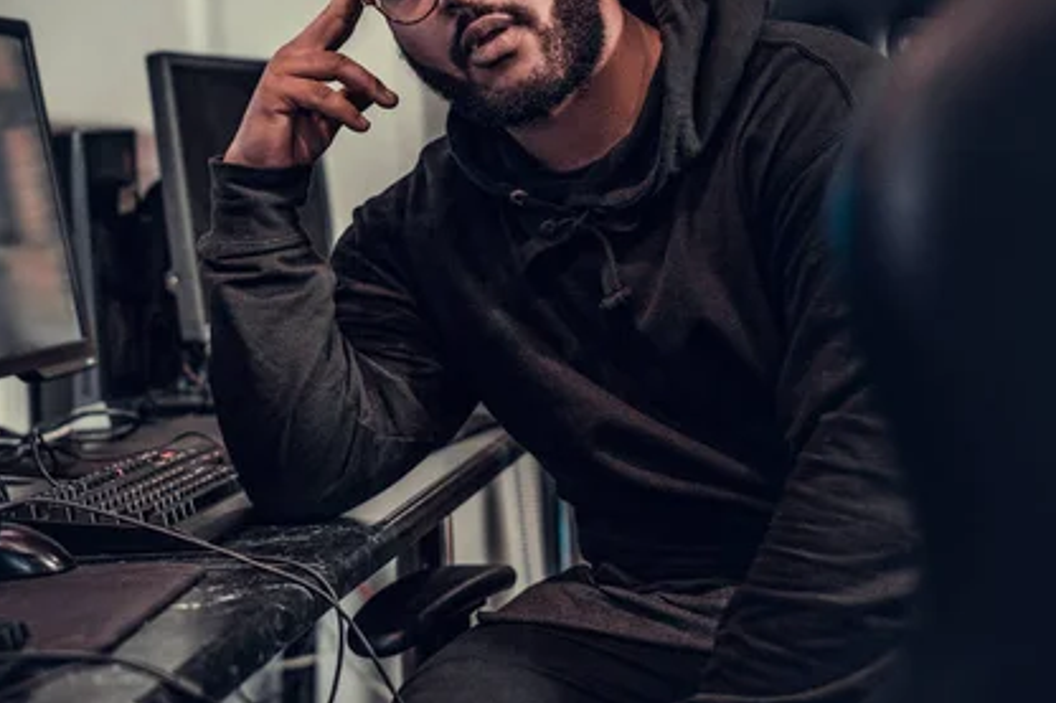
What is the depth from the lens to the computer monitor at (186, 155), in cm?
196.6
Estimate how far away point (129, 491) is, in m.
1.344
